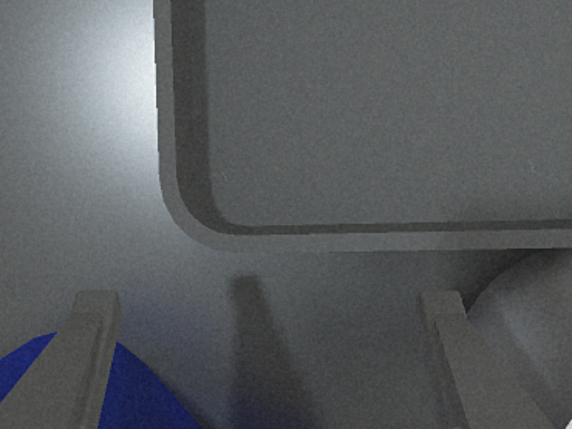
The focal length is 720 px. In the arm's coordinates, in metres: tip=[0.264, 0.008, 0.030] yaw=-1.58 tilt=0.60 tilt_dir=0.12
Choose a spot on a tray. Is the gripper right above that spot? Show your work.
Tray: at (405, 59)
Where the gripper would land if lowered straight down: (291, 248)
Gap right in the image: about 0.038 m
Gap up in the image: about 0.063 m
Image right, in the arm's axes = (cos(yaw), sin(yaw)) = (cos(-1.58), sin(-1.58)) = (-0.009, -1.000)
Image up, in the arm's axes = (-sin(yaw), cos(yaw)) = (1.000, -0.009)
Move = gap right * image right + gap up * image up = 0.038 * (-0.009, -1.000) + 0.063 * (1.000, -0.009) = (0.063, -0.039) m
Target = tip + move = (0.264, 0.008) + (0.063, -0.039) = (0.327, -0.031) m
Distance to move = sqrt(0.063^2 + (-0.039)^2) = 0.074 m
Lined up (within 0.02 m)? 0.074 >= 0.02, so no
